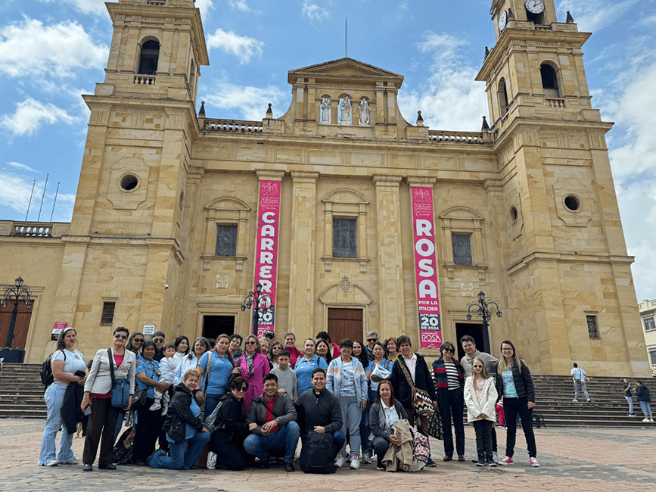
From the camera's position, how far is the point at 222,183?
22162mm

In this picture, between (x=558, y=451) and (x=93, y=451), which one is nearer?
(x=93, y=451)

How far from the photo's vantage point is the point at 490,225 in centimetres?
2270

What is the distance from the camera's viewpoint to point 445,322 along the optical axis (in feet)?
68.6

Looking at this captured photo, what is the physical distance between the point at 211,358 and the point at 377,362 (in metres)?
2.45

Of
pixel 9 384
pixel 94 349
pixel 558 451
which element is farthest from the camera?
pixel 94 349

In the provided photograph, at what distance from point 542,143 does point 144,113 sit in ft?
58.5

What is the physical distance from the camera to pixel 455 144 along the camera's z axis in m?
23.0

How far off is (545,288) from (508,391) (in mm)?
13531

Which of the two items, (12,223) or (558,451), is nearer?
(558,451)

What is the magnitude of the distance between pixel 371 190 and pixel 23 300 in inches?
610

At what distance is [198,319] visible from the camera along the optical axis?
20.1 m

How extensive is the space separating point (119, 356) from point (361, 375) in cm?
329

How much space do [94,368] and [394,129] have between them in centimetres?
1980

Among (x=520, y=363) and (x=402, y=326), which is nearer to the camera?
(x=520, y=363)

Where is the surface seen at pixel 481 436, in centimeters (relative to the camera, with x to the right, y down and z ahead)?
(215, 266, 661)

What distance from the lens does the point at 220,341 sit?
6.38 m

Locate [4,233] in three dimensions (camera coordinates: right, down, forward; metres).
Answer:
(-13.28, -0.51, 18.89)

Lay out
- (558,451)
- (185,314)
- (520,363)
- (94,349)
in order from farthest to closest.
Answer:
(185,314) → (94,349) → (558,451) → (520,363)

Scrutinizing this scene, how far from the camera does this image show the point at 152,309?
17.5m

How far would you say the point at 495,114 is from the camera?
2525 cm

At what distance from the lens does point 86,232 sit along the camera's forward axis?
18.5m

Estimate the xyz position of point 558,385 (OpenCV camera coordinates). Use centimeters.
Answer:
(812, 492, 1671)
